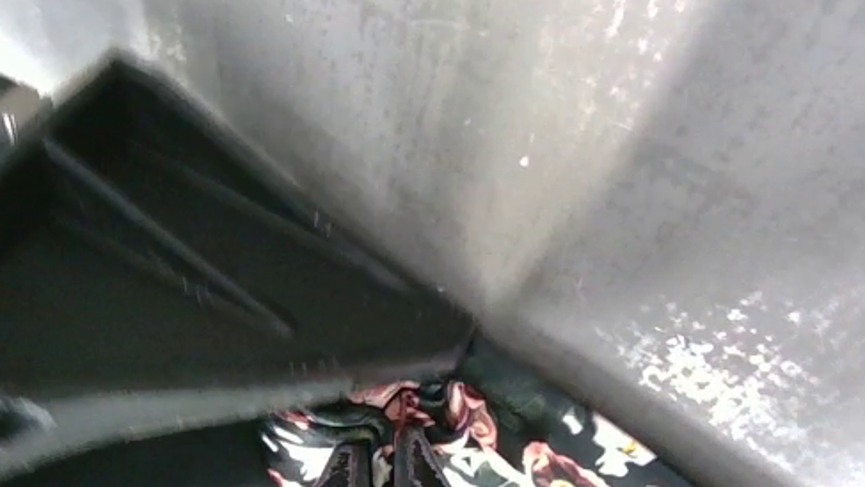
Question: How far is the floral fabric at (551, 473) from the end of the gripper fingers?
A: 3.5 centimeters
B: 6.4 centimeters
Answer: A

